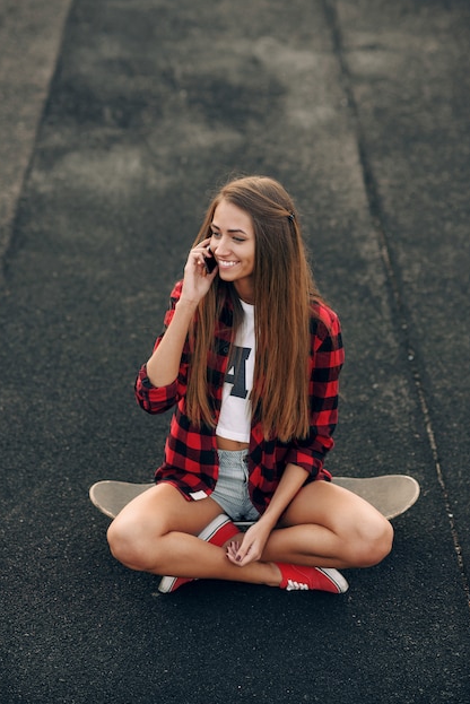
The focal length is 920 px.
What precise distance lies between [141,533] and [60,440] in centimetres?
100

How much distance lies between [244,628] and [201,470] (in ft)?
1.95

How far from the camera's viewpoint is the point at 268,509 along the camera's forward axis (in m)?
3.36

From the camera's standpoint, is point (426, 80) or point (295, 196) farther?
point (426, 80)

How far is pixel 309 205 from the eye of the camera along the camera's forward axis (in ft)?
18.6

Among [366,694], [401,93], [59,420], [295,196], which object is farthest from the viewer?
[401,93]

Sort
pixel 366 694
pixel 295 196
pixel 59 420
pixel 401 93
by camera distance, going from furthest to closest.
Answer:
1. pixel 401 93
2. pixel 295 196
3. pixel 59 420
4. pixel 366 694

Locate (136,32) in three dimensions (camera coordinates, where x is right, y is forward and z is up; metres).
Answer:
(-0.81, 7.53, 2.62)

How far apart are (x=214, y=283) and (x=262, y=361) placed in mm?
328

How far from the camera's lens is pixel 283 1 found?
8.16 meters

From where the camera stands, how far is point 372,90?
6.82 metres

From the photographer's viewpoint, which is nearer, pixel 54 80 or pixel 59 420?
pixel 59 420

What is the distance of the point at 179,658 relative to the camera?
3.24m

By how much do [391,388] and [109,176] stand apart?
2471 mm

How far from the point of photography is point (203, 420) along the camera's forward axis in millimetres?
3326

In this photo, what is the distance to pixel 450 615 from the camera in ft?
11.2

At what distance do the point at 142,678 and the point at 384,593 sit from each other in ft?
3.17

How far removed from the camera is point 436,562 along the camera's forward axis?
3.61 metres

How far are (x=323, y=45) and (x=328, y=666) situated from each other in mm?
5537

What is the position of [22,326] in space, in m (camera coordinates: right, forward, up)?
(-1.09, 4.71, 0.13)

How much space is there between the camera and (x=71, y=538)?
3681mm

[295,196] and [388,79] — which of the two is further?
[388,79]

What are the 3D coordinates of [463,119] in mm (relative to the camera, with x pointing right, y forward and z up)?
(1621, 6501, 1649)
